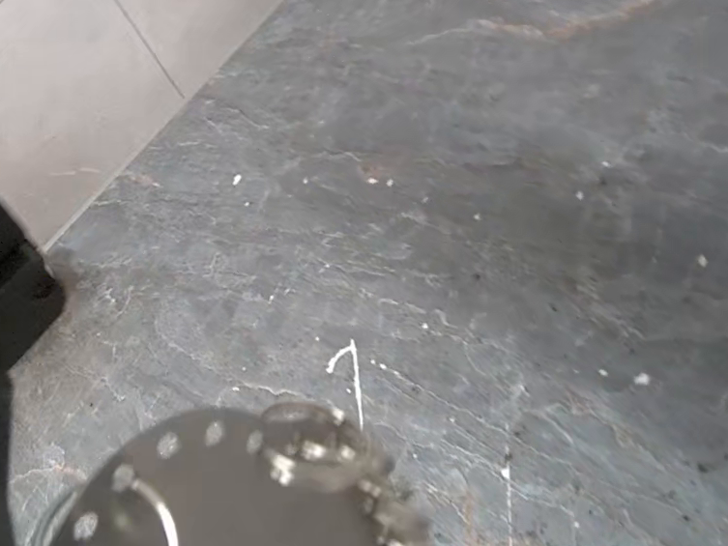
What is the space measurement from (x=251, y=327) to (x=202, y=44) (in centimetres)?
40.6

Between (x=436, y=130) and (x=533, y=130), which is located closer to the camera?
(x=533, y=130)

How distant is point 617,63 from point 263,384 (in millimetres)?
307

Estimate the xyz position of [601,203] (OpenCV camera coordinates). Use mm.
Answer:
(131, -39, 428)

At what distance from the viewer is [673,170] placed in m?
0.425

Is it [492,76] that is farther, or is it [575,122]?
[492,76]

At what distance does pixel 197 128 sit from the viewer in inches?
24.61

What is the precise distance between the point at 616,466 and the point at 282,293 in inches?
8.87

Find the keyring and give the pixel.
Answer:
[260,530]

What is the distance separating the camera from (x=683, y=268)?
39.2 centimetres

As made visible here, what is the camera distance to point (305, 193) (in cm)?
52.2

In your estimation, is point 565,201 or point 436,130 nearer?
point 565,201

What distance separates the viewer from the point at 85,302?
1.797 ft

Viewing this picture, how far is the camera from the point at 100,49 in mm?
650

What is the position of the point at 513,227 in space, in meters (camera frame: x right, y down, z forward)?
(0.086, -0.027, 0.439)

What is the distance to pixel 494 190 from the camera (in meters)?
0.460

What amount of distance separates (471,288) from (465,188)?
0.244 feet

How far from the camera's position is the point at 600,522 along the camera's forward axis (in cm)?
34.0
